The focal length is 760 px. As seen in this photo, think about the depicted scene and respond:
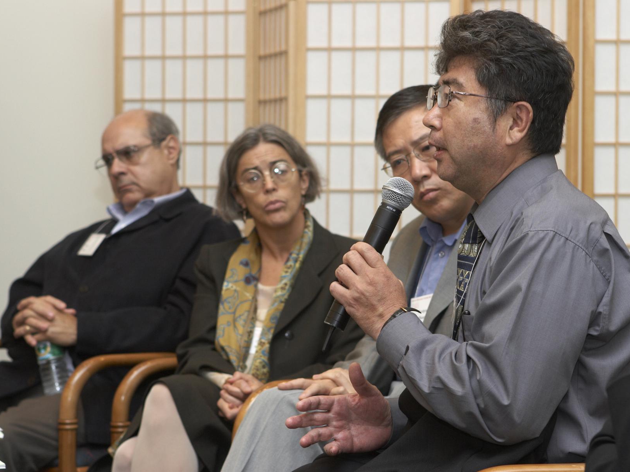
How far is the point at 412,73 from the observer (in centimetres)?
354

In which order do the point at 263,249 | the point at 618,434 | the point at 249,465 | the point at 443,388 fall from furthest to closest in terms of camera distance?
1. the point at 263,249
2. the point at 249,465
3. the point at 443,388
4. the point at 618,434

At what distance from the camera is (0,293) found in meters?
4.37

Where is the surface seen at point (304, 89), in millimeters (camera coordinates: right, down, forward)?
(-50, -694, 3585)

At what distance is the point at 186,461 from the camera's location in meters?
2.34

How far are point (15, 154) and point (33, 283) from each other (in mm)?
1255

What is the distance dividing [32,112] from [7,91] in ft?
0.60

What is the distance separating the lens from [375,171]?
3.62 m

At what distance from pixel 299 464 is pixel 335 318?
547 mm

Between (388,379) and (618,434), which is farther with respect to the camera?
(388,379)

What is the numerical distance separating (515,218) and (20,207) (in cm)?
354

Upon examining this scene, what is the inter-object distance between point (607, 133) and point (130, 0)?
2.49 m

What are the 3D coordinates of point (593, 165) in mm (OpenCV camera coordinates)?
(1221, -311, 3309)

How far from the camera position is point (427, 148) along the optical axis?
2373 millimetres

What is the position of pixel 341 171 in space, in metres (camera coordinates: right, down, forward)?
(0.13, -0.31, 3.64)

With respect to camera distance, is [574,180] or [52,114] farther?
[52,114]

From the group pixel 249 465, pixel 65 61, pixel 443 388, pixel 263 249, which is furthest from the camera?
pixel 65 61

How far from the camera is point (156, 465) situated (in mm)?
2327

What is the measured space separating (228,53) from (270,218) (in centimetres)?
150

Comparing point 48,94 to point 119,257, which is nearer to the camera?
point 119,257

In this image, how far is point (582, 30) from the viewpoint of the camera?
3349 millimetres

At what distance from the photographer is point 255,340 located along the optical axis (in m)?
2.78

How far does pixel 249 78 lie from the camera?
395 centimetres
